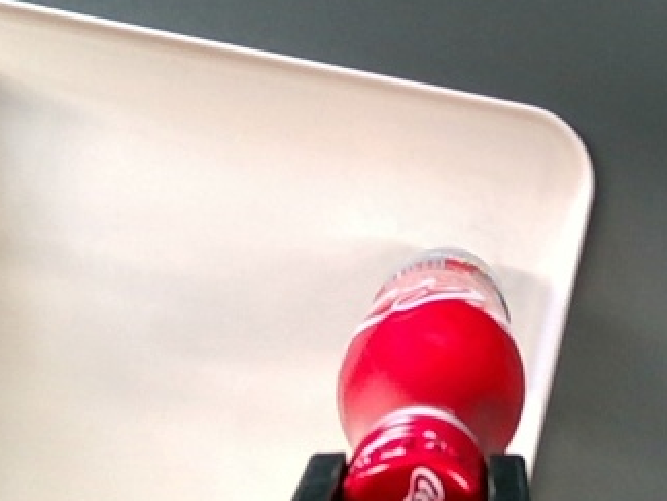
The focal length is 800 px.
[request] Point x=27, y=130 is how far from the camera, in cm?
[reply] 40.7
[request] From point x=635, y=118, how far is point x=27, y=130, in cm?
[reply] 29.0
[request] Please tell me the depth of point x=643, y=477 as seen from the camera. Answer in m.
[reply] 0.362
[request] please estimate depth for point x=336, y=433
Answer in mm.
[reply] 389
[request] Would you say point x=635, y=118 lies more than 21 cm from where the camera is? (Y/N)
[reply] Y.
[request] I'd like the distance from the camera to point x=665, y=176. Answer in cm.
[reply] 34.9
